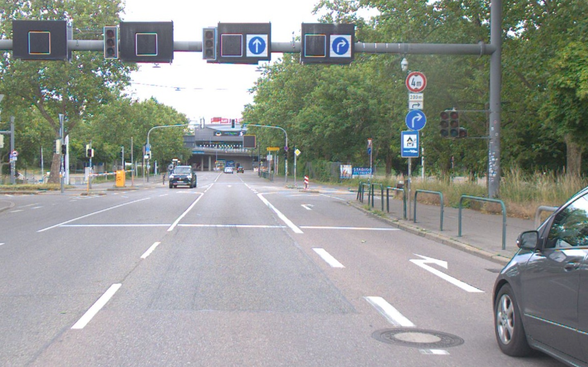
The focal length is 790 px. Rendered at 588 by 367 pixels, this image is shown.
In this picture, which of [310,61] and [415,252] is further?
[310,61]

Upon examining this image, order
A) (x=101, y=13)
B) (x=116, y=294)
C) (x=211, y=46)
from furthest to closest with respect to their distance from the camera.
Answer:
(x=101, y=13) > (x=211, y=46) > (x=116, y=294)

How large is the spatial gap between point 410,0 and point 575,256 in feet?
95.4

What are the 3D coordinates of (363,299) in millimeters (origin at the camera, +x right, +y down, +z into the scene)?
(811, 1305, 9471)

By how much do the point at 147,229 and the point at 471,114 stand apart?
23.0 m

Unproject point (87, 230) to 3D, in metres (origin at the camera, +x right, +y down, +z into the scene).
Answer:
(-5.13, 1.11, 19.49)

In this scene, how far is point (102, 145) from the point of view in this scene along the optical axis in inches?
3023

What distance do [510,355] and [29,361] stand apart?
3.95 metres

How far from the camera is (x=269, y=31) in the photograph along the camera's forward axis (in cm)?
2656

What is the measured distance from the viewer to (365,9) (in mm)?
38902

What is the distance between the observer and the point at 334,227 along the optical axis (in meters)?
21.5

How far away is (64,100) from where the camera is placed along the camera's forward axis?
59.3 metres

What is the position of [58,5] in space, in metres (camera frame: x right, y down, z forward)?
(-16.60, -12.01, 54.97)

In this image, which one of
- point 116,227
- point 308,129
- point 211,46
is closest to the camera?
point 116,227

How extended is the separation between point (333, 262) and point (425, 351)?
6.45 meters

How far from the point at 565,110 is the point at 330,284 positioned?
1241 centimetres

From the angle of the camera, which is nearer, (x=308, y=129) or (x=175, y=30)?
(x=175, y=30)

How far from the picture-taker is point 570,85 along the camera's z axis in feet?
63.2

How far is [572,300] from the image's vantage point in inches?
232

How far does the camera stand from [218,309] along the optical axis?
8.52 m

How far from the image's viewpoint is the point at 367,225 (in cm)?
2252

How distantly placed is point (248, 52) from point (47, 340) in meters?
20.5

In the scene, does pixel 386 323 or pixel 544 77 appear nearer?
pixel 386 323
